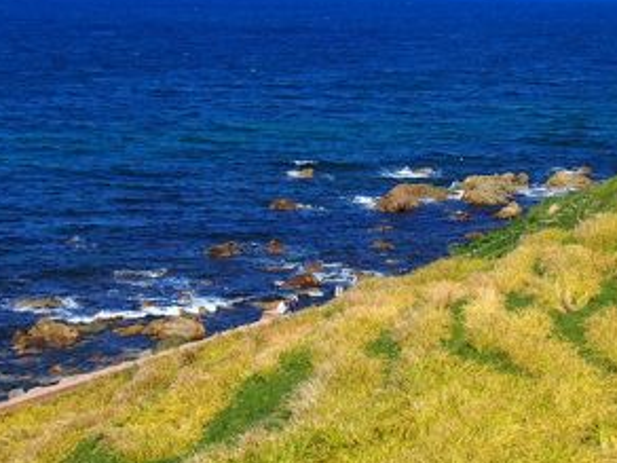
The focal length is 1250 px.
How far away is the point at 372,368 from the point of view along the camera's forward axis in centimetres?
3213

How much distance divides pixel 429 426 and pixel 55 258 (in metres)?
40.0

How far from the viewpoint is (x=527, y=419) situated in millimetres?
27555

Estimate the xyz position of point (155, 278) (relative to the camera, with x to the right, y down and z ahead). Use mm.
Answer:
(-7371, 2264, 61430)

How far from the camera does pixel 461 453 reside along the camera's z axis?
2579 cm

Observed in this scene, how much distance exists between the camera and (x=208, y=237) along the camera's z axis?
6956 centimetres

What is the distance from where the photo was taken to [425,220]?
238ft

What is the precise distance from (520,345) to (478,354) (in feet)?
4.00

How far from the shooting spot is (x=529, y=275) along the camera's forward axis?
129ft

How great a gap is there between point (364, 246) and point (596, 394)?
128ft

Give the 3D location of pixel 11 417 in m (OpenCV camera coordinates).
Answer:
(-8.96, 5.65, 38.81)

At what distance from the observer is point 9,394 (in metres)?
44.5

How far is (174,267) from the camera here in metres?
63.4

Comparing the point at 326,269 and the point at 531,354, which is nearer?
the point at 531,354

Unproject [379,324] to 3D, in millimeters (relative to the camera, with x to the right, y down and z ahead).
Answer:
(2084, 2735, 36623)

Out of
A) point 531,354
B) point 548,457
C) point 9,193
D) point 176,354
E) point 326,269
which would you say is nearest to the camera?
point 548,457

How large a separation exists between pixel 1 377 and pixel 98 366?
350 cm

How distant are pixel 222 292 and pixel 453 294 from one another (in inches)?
872

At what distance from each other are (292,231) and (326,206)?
7143mm

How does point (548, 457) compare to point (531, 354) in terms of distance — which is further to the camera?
point (531, 354)

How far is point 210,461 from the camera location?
89.5ft

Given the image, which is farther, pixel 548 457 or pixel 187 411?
pixel 187 411

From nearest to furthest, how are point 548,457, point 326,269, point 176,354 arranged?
1. point 548,457
2. point 176,354
3. point 326,269
